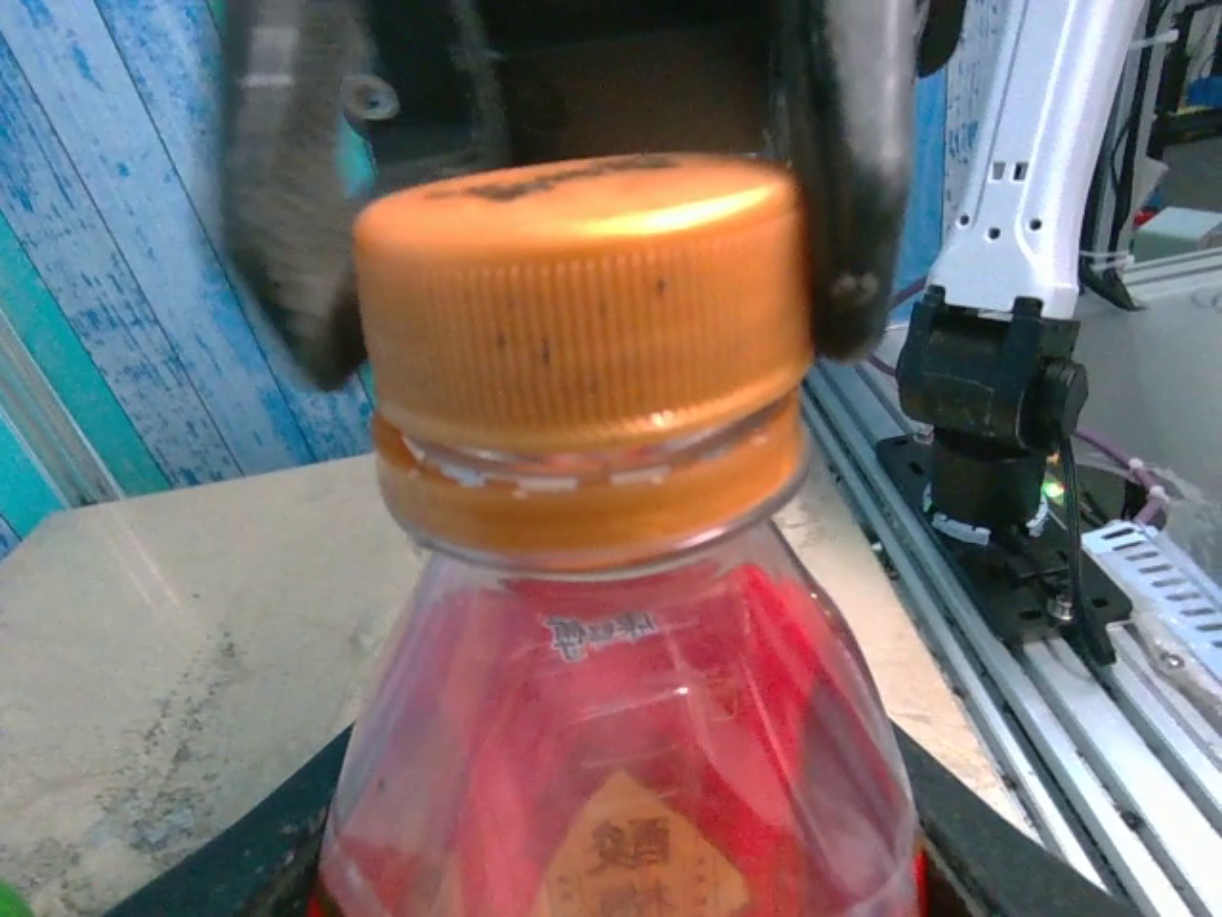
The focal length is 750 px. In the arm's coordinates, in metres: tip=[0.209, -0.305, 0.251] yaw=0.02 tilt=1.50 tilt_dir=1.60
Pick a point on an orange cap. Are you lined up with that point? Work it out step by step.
Orange cap: pixel (583, 287)
Where the gripper would land if lowered straight down: below the picture
Offset right in the picture ≈ 0.011 m
Offset up in the picture ≈ -0.020 m, after correcting for the viewing angle (in raw pixels, the point is above the landing spot)
Picture right, in the arm's axes = (cos(yaw), sin(yaw)) = (cos(0.02), sin(0.02)) = (1.000, 0.020)
Picture up, in the arm's axes = (-sin(yaw), cos(yaw)) = (-0.020, 1.000)
Move = offset right × picture right + offset up × picture up = 0.011 × (1.000, 0.020) + (-0.020) × (-0.020, 1.000) = (0.011, -0.020) m
New position = tip + move = (0.209, -0.305) + (0.011, -0.020) = (0.220, -0.325) m
Distance to move = √(0.011² + (-0.020)²) = 0.023 m
Lined up (within 0.02 m)? 0.023 ≥ 0.02, so no
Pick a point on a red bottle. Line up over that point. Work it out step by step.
Red bottle: pixel (631, 747)
Where the gripper would land if lowered straight down: below the picture
Offset right in the picture ≈ 0.007 m
Offset up in the picture ≈ -0.029 m, after correcting for the viewing angle (in raw pixels, the point is above the landing spot)
Picture right, in the arm's axes = (cos(yaw), sin(yaw)) = (cos(0.02), sin(0.02)) = (1.000, 0.020)
Picture up, in the arm's axes = (-sin(yaw), cos(yaw)) = (-0.020, 1.000)
Move = offset right × picture right + offset up × picture up = 0.007 × (1.000, 0.020) + (-0.029) × (-0.020, 1.000) = (0.008, -0.029) m
New position = tip + move = (0.209, -0.305) + (0.008, -0.029) = (0.217, -0.334) m
Distance to move = √(0.008² + (-0.029)²) = 0.030 m
Lined up already (within 0.02 m)? 0.030 ≥ 0.02, so no
